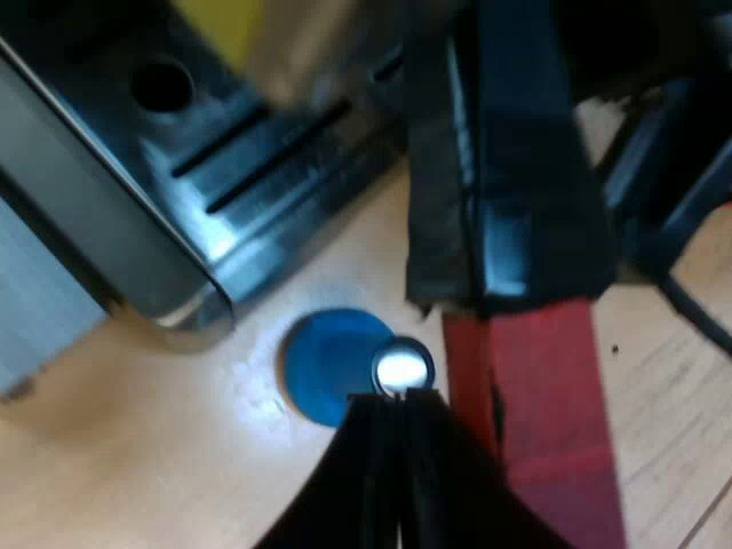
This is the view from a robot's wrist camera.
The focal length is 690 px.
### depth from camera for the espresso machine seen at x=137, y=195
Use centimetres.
About 21.2 cm.

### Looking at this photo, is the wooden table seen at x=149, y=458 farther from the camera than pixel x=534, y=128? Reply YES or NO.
YES.

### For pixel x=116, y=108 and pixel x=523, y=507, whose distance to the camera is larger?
Pixel x=116, y=108.

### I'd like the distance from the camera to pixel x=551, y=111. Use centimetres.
I'd estimate 10.0 cm.

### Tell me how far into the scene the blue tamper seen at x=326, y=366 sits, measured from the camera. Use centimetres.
Depth: 26.4 cm.

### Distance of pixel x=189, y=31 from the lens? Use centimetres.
Around 22.1 cm.

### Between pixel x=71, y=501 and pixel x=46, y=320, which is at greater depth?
It would be pixel x=71, y=501.

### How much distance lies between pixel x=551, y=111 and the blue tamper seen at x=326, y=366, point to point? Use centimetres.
Around 17.9 cm, point to point.

